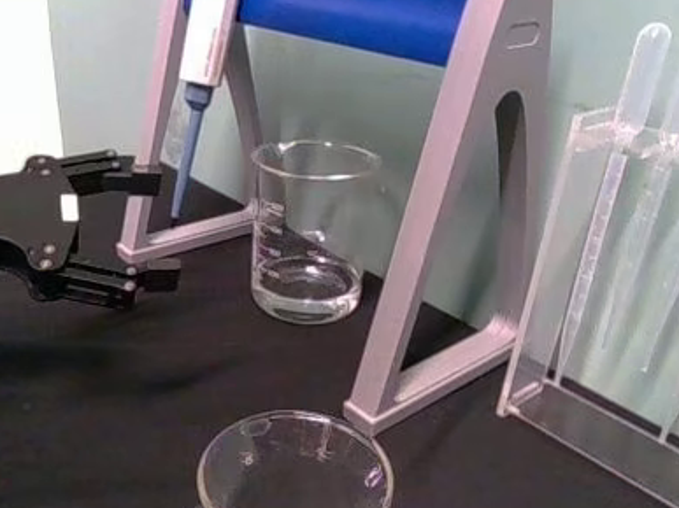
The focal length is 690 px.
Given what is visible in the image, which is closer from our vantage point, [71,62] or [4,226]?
[4,226]

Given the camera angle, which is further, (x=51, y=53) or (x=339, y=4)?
(x=51, y=53)

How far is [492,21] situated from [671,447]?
0.26 m

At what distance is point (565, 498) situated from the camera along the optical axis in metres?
0.37

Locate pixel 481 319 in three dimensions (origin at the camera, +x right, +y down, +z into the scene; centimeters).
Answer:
(10.5, 5.0, 53.2)

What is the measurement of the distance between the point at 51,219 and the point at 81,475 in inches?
5.37

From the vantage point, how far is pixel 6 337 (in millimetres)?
455

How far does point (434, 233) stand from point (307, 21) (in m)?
0.17

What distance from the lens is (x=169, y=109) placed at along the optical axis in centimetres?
52.8

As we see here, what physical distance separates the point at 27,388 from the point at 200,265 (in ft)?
0.68

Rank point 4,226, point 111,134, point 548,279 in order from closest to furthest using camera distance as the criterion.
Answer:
point 4,226
point 548,279
point 111,134

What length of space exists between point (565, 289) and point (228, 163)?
1.346 ft

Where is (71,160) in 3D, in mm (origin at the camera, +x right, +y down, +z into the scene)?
(-154, -54, 387)

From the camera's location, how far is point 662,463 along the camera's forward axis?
1.309 feet

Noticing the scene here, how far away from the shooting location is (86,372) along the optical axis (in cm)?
42.9

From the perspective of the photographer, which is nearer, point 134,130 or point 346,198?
point 346,198

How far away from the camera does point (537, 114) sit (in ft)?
1.33

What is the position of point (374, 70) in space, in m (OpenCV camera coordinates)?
(0.026, -0.141, 0.551)

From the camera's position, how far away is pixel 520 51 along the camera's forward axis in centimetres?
36.8

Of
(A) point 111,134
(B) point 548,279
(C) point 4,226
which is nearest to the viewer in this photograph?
(C) point 4,226

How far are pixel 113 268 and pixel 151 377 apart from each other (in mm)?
119

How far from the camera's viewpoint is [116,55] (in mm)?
834

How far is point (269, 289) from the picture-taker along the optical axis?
0.51 m
